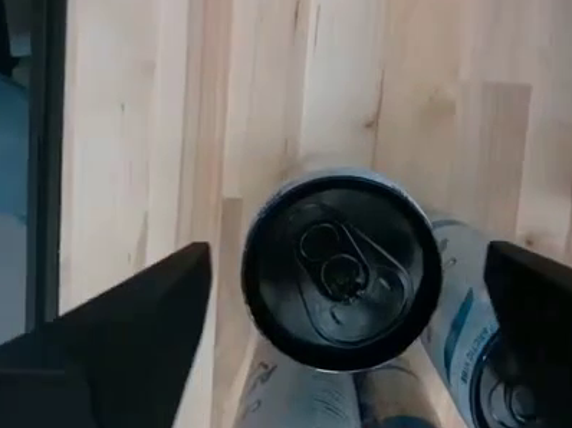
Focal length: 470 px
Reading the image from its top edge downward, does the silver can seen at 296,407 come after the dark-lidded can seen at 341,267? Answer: yes
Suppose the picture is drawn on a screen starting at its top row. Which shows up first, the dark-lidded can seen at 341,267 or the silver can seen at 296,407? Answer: the dark-lidded can
